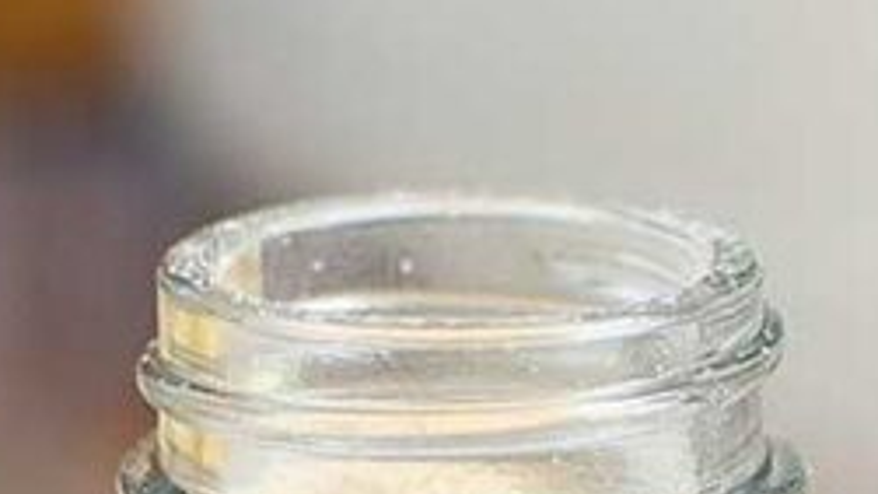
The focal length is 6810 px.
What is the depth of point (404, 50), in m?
0.624
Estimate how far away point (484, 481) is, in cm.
38.1
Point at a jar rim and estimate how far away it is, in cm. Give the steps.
Location: (459, 383)
Opposite edges: (138, 376), (774, 366)
Apparent span = √((774 − 138)² + (376 − 366)²) = 636 px
Physical span ≈ 3.6 cm
Distance from the camera = focal length × physical span ÷ apparent span = 6810 × 3.6 ÷ 636 = 38.5 cm
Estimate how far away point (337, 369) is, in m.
0.382
